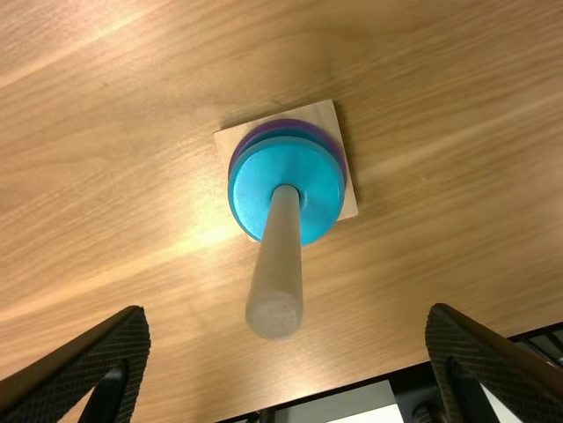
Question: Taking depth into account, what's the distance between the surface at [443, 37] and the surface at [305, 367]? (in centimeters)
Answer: My estimate is 28.7 centimeters.

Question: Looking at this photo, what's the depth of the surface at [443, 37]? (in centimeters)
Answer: That's 22.9 centimeters.

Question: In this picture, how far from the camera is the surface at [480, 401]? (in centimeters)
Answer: Roughly 6.4 centimeters from the viewpoint.

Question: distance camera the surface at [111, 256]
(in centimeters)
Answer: Roughly 28.5 centimeters from the viewpoint.

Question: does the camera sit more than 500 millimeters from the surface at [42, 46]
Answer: No

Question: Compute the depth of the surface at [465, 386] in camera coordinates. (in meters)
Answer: Estimated at 0.068 meters.

